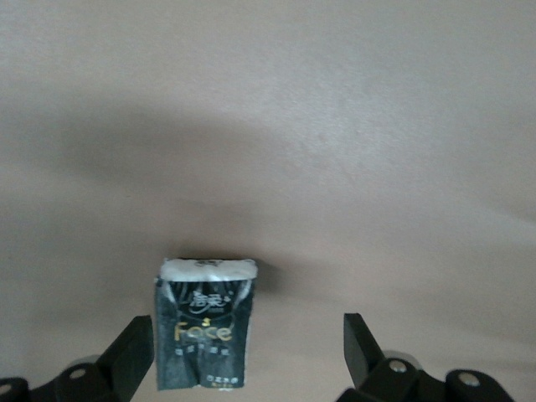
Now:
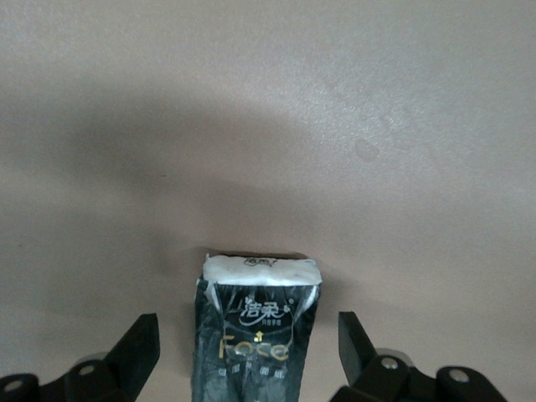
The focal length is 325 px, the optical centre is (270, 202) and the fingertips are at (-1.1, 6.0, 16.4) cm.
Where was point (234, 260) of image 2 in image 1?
[187, 262]
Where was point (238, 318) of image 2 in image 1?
[188, 308]
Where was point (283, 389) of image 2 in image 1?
[230, 364]
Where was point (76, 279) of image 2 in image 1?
[59, 280]
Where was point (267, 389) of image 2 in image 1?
[217, 364]
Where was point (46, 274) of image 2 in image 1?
[33, 277]
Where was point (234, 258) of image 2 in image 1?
[187, 260]
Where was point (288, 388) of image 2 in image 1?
[234, 363]
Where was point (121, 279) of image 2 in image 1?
[98, 278]
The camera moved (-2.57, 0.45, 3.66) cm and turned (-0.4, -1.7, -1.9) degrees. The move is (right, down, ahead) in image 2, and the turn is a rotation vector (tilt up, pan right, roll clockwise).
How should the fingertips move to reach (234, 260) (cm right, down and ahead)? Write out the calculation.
In image 1: (187, 262)
Lens distortion: small
Without the rotation = (187, 262) rotated by (0.4, 1.7, 1.9) degrees = (195, 257)
Disparity in x = 195 - 234 = -39 px
Pixels from centre = 195 - 270 = -75 px
Depth = (focal length * move right - pixels from centre * move ahead) / disparity = (325 * (-2.57) - (-75) * 3.66) / (-39) = (-835.25 - (-274.5)) / (-39) = -560.75 / (-39) = 14.4 cm
Right of the camera = (x - centre x) * depth / focal length = (234 - 270) * 14.4 / 325 = -1.6 cm
Down from the camera = (y - centre y) * depth / focal length = (260 - 202) * 14.4 / 325 = 2.6 cm
From the fingertips = (right, down, depth) - fingertips = (-1.6, 2.6, 14.4) - (-1.1, 6.0, 16.4) = (-0.5, -3.4, -2.0) cm
Is that point where the fingertips would close? no
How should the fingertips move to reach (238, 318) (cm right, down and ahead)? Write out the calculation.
In image 1: (188, 308)
Lens distortion: small
Without the rotation = (188, 308) rotated by (0.4, 1.7, 1.9) degrees = (195, 302)
Disparity in x = 195 - 238 = -43 px
Pixels from centre = 195 - 270 = -75 px
Depth = (focal length * move right - pixels from centre * move ahead) / disparity = (325 * (-2.57) - (-75) * 3.66) / (-43) = (-835.25 - (-274.5)) / (-43) = -560.75 / (-43) = 13.0 cm
Right of the camera = (x - centre x) * depth / focal length = (238 - 270) * 13.0 / 325 = -1.3 cm
Down from the camera = (y - centre y) * depth / focal length = (318 - 202) * 13.0 / 325 = 4.6 cm
From the fingertips = (right, down, depth) - fingertips = (-1.3, 4.6, 13.0) - (-1.1, 6.0, 16.4) = (-0.2, -1.4, -3.4) cm
Is that point where the fingertips would close? maybe
